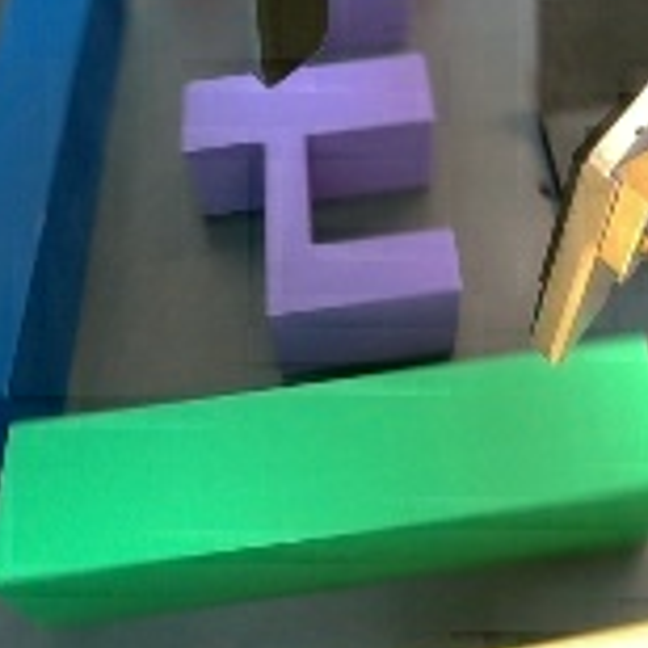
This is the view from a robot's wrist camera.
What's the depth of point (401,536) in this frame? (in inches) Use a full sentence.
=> The estimated depth of point (401,536) from the camera is 7.4 inches.
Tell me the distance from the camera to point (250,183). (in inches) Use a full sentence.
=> Point (250,183) is at a depth of 10.8 inches.
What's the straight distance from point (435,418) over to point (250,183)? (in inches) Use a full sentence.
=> From point (435,418) to point (250,183) it is 4.7 inches.
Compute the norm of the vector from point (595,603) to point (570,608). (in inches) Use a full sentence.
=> Point (595,603) and point (570,608) are 0.3 inches apart.
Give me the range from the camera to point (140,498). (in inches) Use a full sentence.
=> The depth at point (140,498) is 7.7 inches.
